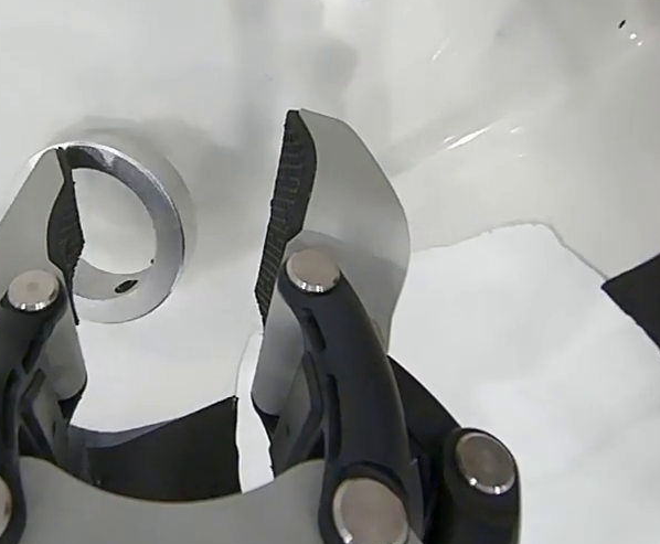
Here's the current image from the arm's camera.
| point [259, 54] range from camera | 0.117 m. |
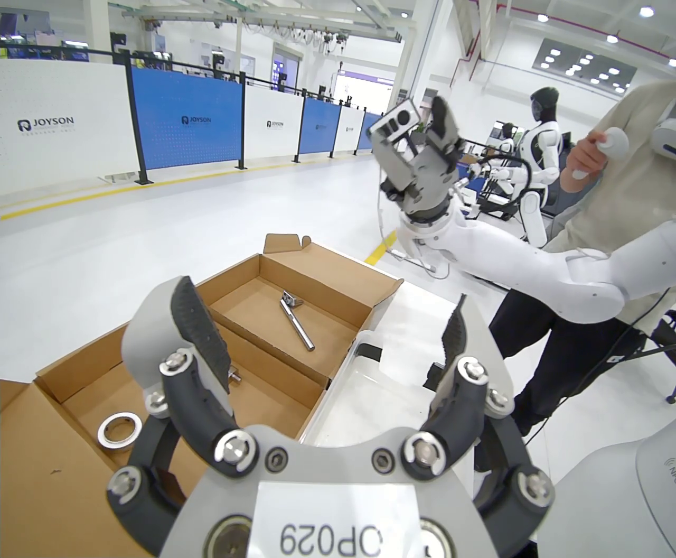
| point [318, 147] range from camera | 4.441 m. |
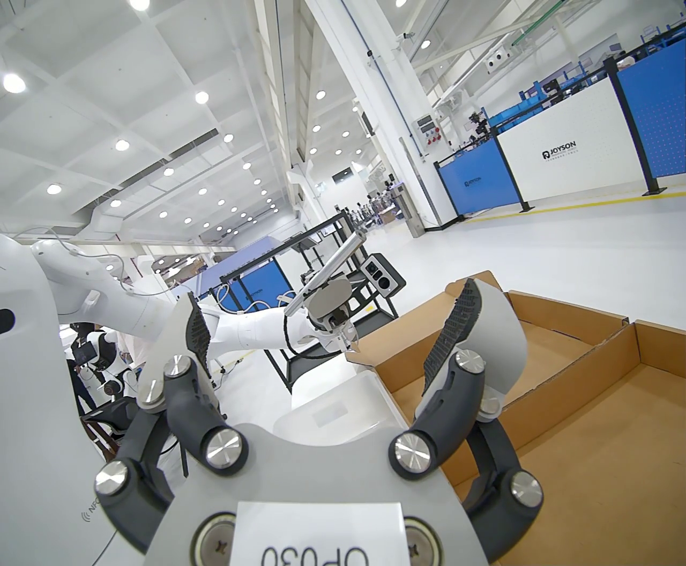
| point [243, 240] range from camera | 6.052 m. |
